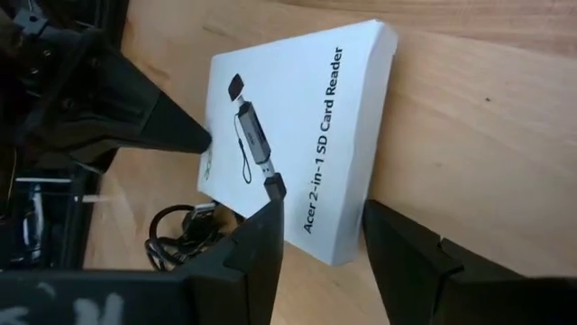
wrist-cam gripper alignment to the white printed packet at 297,107 ... 0.3 inches to the left and 1.5 inches up
